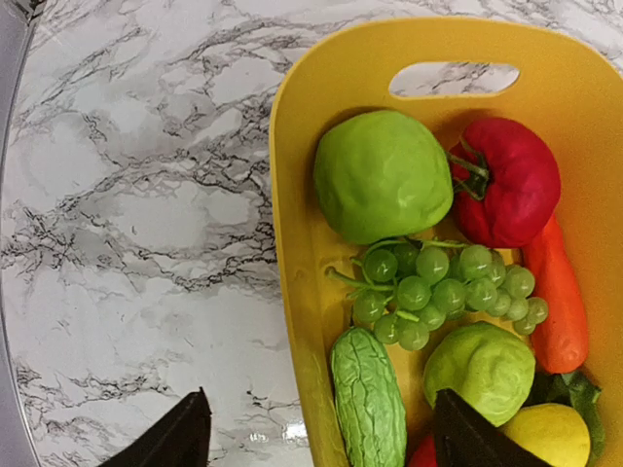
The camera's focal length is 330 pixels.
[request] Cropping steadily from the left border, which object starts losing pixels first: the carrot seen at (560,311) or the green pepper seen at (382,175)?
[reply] the green pepper
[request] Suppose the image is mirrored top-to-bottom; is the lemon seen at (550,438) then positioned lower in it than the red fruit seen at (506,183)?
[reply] no
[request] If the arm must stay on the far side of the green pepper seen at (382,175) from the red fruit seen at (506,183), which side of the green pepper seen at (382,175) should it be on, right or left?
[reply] left
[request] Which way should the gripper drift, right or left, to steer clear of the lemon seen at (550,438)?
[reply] left
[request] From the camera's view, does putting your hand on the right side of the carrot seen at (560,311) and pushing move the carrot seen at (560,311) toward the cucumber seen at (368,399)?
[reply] yes
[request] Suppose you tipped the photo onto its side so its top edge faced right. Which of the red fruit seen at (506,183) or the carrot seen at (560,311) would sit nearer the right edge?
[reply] the red fruit
